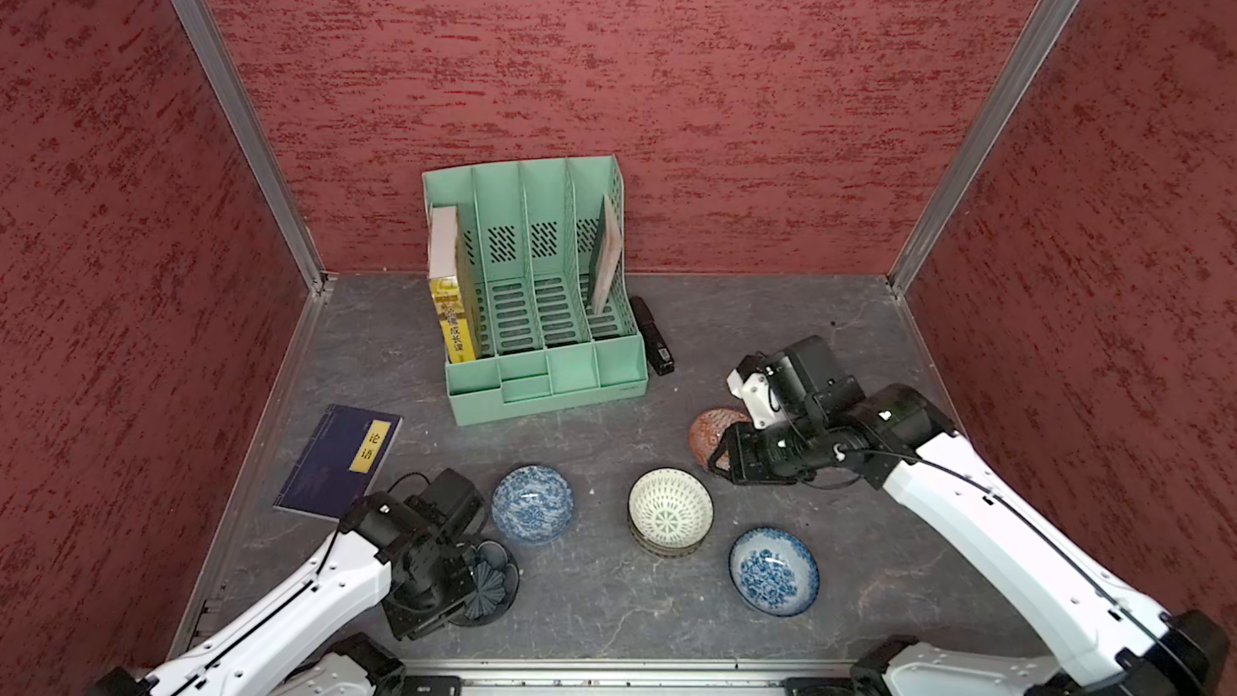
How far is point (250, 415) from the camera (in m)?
1.041
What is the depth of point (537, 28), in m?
0.882
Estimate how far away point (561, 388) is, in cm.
101.8
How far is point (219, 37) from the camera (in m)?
0.895
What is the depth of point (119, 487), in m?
0.748
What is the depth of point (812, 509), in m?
0.928
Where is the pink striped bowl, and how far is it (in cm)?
(688, 550), 81.7 cm
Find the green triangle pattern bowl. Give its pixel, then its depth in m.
(670, 507), 0.884 m
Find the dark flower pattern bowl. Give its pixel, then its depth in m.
(493, 568), 0.844 m
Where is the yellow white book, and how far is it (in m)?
(443, 222), 0.933 m
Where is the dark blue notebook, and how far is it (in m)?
(345, 457), 0.972 m
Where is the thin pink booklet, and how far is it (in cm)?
(613, 236), 104.0 cm
